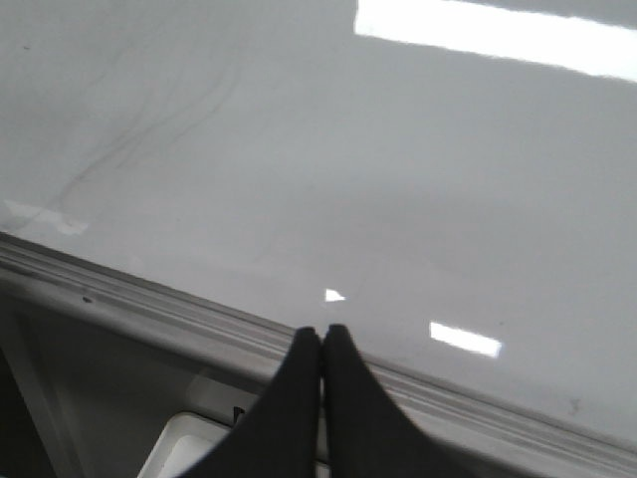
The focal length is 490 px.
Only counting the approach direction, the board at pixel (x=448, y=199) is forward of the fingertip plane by 0.061 meters.
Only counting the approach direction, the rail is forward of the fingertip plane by 0.052 meters.
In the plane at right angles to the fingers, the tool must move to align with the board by 0.043 meters to the right and 0.021 meters up.
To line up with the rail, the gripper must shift left.
